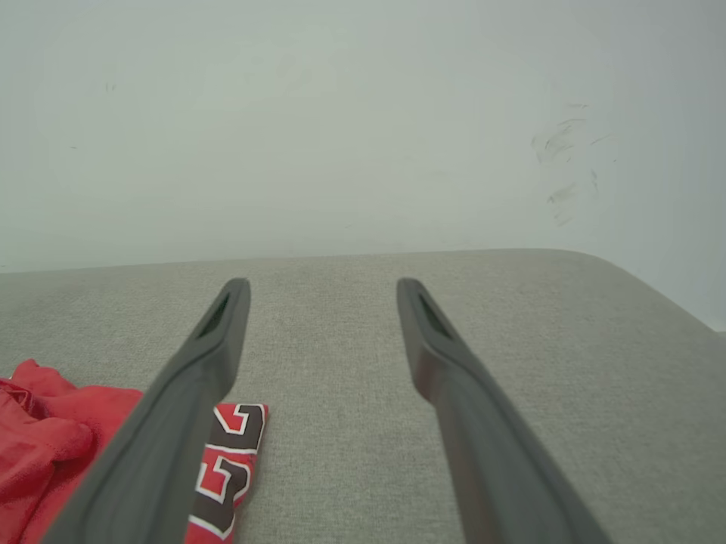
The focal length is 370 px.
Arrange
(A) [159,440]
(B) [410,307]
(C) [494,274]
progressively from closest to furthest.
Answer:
(A) [159,440], (B) [410,307], (C) [494,274]

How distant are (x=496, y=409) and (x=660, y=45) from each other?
74.5 cm

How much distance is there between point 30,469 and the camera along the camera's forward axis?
16.4 cm

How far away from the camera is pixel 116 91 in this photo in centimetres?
56.8

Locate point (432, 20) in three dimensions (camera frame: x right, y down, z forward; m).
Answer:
(0.103, -0.372, 0.548)

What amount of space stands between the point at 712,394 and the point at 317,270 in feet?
1.22

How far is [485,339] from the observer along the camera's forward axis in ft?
1.10

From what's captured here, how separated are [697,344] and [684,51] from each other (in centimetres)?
49.0

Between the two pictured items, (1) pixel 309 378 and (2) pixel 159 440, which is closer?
(2) pixel 159 440

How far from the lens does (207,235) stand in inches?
26.71

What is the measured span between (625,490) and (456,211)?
0.51m

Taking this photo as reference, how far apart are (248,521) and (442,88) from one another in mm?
608

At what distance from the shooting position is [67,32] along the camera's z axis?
52.7 cm

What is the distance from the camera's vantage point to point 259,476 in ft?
0.72

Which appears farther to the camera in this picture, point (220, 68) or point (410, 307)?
point (220, 68)

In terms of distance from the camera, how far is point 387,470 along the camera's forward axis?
0.23 metres

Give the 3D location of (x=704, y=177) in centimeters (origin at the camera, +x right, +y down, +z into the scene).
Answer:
(56.9, -15.9, 65.9)

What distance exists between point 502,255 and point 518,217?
21.2 centimetres

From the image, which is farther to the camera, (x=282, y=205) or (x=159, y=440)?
(x=282, y=205)

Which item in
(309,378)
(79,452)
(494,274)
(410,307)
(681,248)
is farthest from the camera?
(681,248)

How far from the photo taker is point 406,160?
0.64m

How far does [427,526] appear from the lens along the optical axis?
0.20 meters

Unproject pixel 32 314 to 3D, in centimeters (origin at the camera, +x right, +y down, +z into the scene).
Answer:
(-37.8, 5.0, 37.4)
